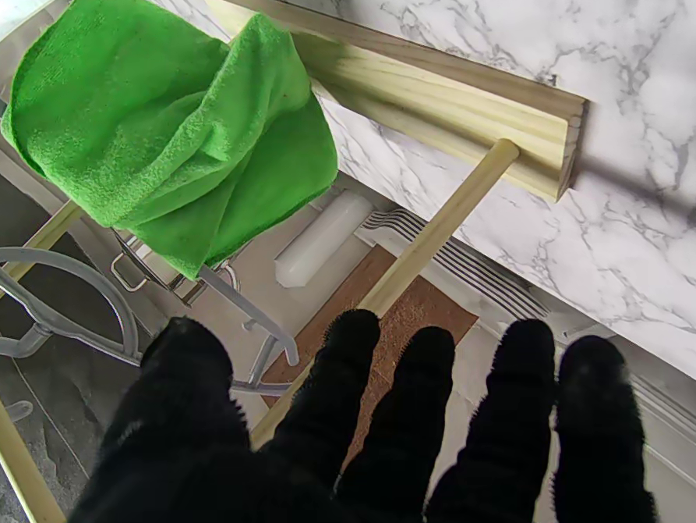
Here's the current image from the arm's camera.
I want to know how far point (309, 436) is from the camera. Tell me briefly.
The depth is 108 mm.

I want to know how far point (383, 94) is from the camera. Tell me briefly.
The depth is 312 mm.

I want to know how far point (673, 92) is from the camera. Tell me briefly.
The depth is 175 mm.

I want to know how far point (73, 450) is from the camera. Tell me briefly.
The depth is 546 mm.

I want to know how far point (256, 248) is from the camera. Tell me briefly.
The depth is 611 mm.

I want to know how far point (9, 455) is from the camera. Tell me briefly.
The depth is 265 mm.

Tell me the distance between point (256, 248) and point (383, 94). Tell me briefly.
My estimate is 353 mm.

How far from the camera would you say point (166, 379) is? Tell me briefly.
84 mm.

